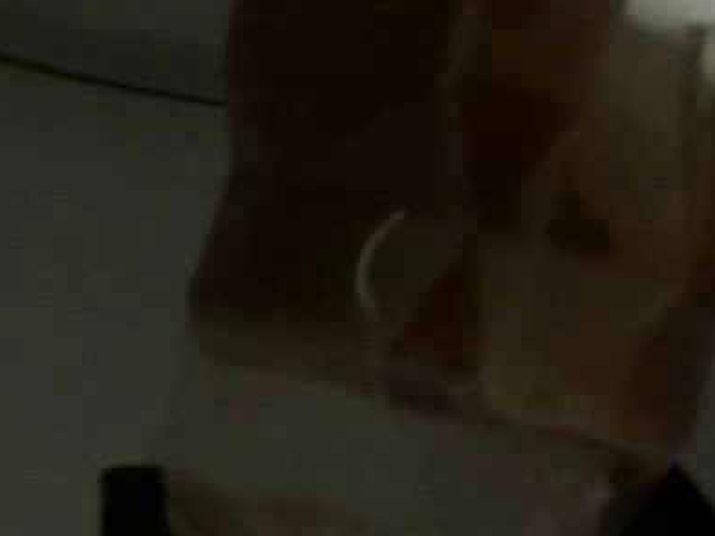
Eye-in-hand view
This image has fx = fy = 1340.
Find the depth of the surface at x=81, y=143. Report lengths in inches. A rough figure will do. 14 inches
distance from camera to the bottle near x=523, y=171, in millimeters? 146 millimeters
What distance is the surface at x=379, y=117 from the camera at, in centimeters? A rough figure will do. 15 centimeters
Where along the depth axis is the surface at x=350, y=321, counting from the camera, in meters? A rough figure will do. 0.15 meters
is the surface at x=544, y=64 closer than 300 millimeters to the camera Yes
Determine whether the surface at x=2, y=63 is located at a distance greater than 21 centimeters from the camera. Yes
